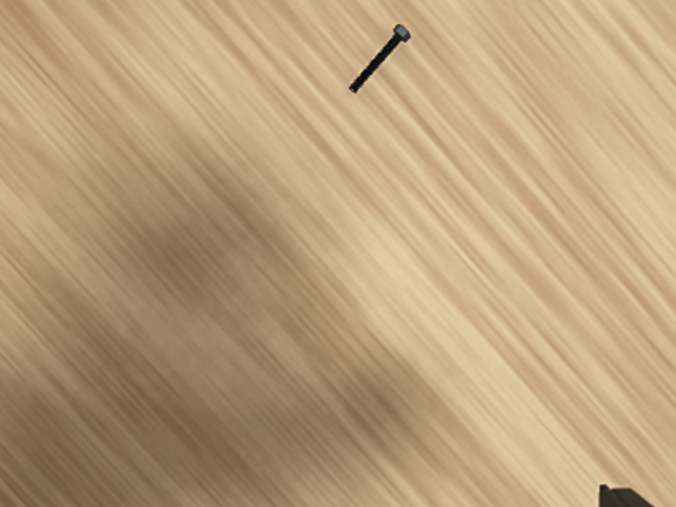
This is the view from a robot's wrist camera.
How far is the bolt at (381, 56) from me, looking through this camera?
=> 7.0 in
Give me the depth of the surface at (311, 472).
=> 7.5 in
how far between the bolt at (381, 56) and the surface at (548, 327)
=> 3.7 in
